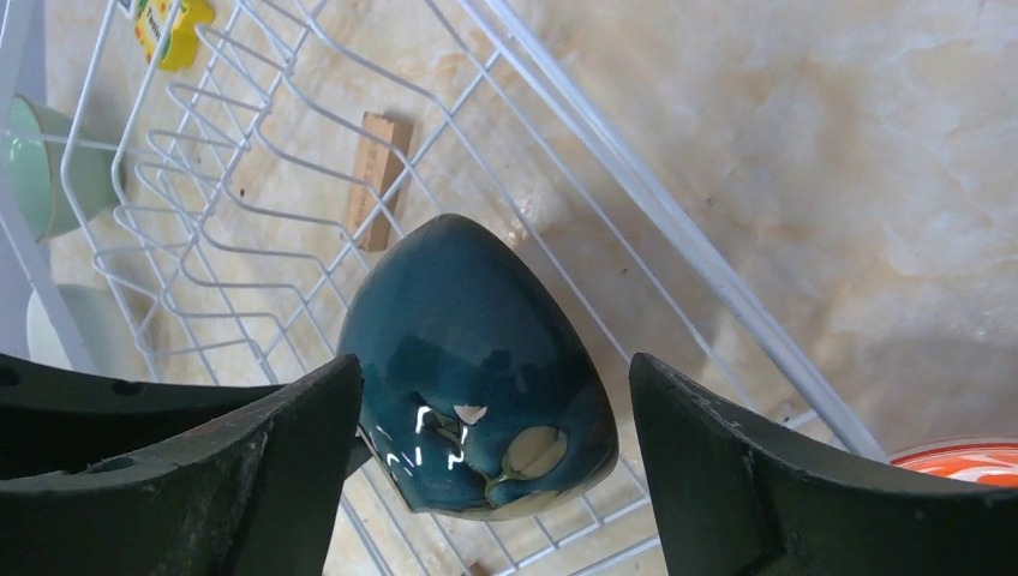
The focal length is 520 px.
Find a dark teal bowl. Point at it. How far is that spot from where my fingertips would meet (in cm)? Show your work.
Where the fingertips would meet: pixel (495, 363), depth ~ 14.9 cm
Dark teal bowl: pixel (489, 432), depth ~ 15.0 cm
Ahead = object depth - fingertip depth = 15.0 - 14.9 = 0.1 cm
Right of the fingertips ~ -0.2 cm
Down from the fingertips ~ 2.0 cm
Total distance = sqrt(ahead**2 + right**2 + down**2) = sqrt(0.1**2 + (-0.2)**2 + 2.0**2) = 2.0 cm
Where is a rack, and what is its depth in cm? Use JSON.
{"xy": [227, 261], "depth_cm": 39.9}
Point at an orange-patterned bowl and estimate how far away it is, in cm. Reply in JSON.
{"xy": [977, 461], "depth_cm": 14.3}
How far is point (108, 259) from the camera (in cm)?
50.6
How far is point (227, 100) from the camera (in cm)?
35.2
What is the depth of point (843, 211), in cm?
18.9
